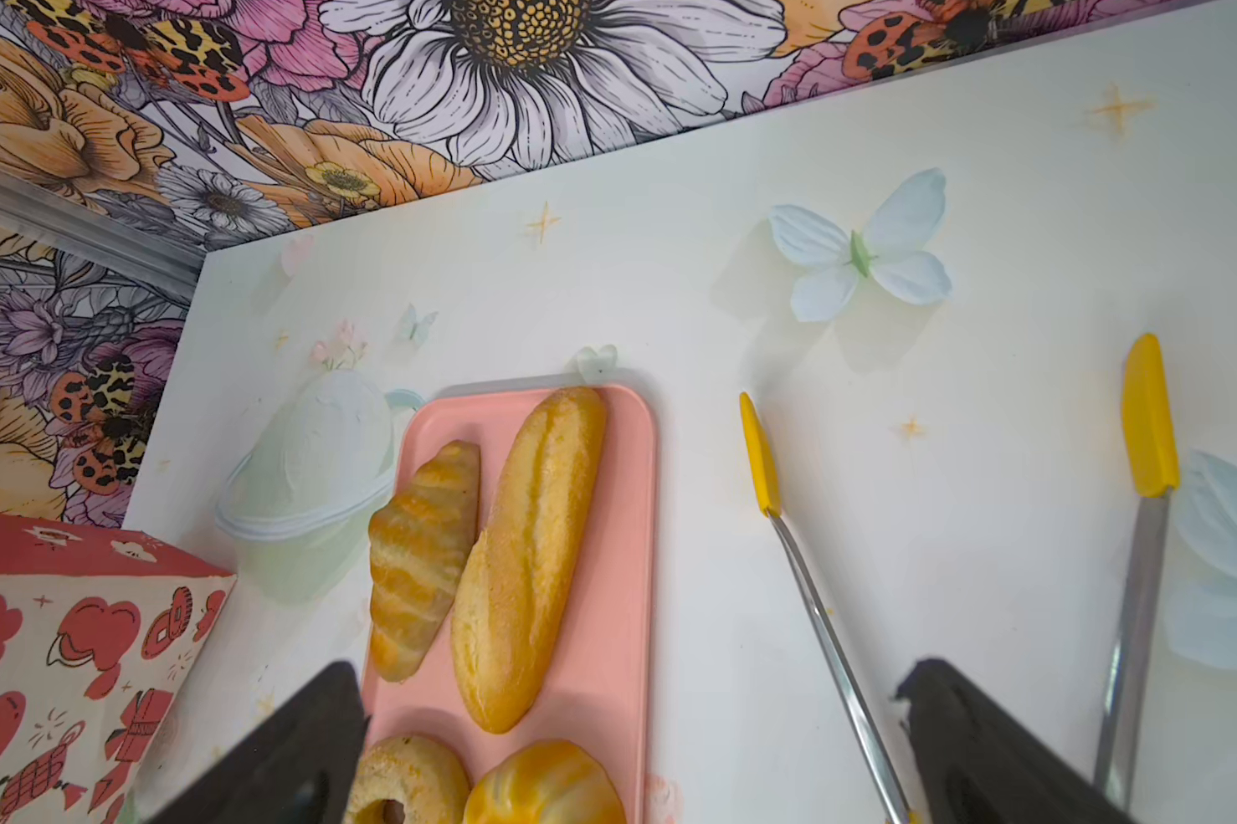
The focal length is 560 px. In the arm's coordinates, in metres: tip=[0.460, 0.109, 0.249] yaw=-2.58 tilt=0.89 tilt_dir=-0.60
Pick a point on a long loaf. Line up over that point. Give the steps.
Long loaf: pixel (512, 593)
Going straight down, the gripper lands at: (835, 607)
Error right in the image ≈ -0.174 m
Error up in the image ≈ 0.003 m
Image right, in the arm's axes = (cos(yaw), sin(yaw)) = (cos(-2.58), sin(-2.58)) = (-0.846, -0.533)
Image up, in the arm's axes = (-sin(yaw), cos(yaw)) = (0.533, -0.846)
Move = error right × image right + error up × image up = -0.174 × (-0.846, -0.533) + 0.003 × (0.533, -0.846) = (0.149, 0.090) m
New position = tip + move = (0.460, 0.109) + (0.149, 0.090) = (0.609, 0.199) m
Length of the move = √(0.149² + 0.090²) = 0.174 m
Lined up before moving (within 0.02 m)? 0.174 ≥ 0.02, so no
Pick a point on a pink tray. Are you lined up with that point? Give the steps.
Pink tray: pixel (591, 708)
Going straight down, the gripper lands at: (835, 607)
Error right in the image ≈ -0.143 m
Error up in the image ≈ -0.056 m
Image right, in the arm's axes = (cos(yaw), sin(yaw)) = (cos(-2.58), sin(-2.58)) = (-0.846, -0.533)
Image up, in the arm's axes = (-sin(yaw), cos(yaw)) = (0.533, -0.846)
Move = error right × image right + error up × image up = -0.143 × (-0.846, -0.533) + (-0.056) × (0.533, -0.846) = (0.091, 0.124) m
New position = tip + move = (0.460, 0.109) + (0.091, 0.124) = (0.551, 0.233) m
Length of the move = √(0.091² + 0.124²) = 0.154 m
Lined up (within 0.02 m)? 0.154 ≥ 0.02, so no
